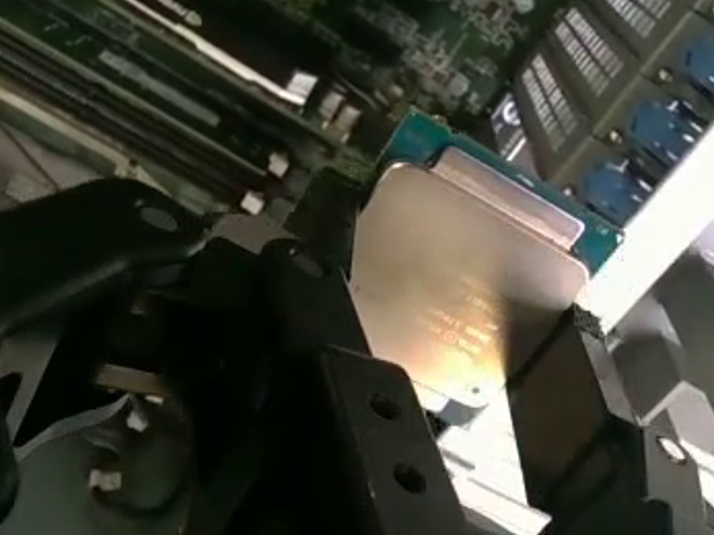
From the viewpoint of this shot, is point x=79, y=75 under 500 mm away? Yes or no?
Yes.
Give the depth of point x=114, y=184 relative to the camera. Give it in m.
About 0.110 m.
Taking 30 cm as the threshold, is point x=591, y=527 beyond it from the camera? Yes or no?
No.
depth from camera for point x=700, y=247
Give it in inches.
About 14.8 in.
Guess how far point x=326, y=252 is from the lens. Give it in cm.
About 12.4 cm.
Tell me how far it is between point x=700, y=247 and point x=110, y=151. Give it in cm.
About 26.9 cm.
